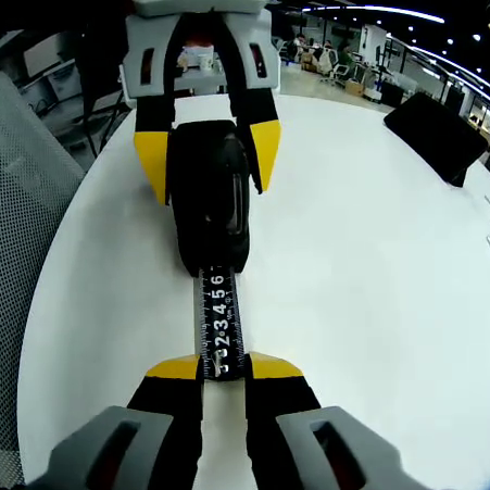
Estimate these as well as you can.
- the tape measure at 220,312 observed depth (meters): 0.132
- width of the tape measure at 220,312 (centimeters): 2.3
